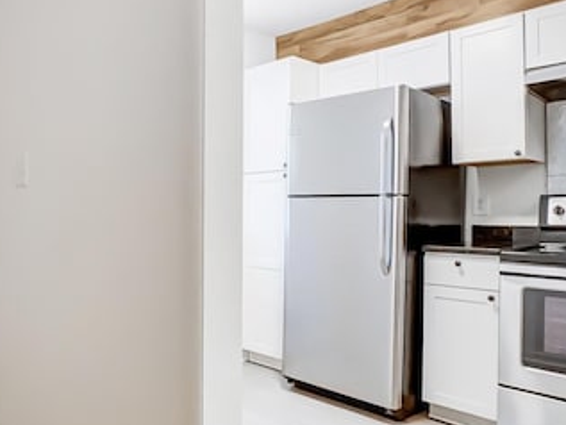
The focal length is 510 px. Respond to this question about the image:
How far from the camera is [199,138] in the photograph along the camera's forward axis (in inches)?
45.5

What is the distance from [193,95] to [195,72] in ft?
0.17

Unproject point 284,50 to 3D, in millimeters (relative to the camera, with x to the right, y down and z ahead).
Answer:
(-14, -1342, 4302)

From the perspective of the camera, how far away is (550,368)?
2.57 metres

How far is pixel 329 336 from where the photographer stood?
10.2ft

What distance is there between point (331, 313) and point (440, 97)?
1.57 m

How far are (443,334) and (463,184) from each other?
1.02 meters

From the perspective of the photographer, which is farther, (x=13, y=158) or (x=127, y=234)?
(x=13, y=158)

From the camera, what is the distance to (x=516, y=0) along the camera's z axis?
3.16 meters

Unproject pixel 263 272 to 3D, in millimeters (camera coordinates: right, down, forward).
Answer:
(-167, 441, 3766)

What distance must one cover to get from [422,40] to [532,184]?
1085 millimetres

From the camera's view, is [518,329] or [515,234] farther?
[515,234]

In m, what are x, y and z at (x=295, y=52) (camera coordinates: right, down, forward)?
(0.07, -1.30, 4.23)

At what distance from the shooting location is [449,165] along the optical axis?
3.31 m

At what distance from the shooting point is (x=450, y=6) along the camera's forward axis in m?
3.39

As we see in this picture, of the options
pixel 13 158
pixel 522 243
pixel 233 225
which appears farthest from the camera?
pixel 522 243

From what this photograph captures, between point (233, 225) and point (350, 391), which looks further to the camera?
point (350, 391)

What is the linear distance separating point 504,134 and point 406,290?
1.01 meters

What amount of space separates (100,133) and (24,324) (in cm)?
95

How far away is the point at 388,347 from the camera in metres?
2.87

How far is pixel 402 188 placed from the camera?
2892 millimetres

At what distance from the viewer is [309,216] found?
3233 millimetres

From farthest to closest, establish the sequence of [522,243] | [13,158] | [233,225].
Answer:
1. [522,243]
2. [13,158]
3. [233,225]
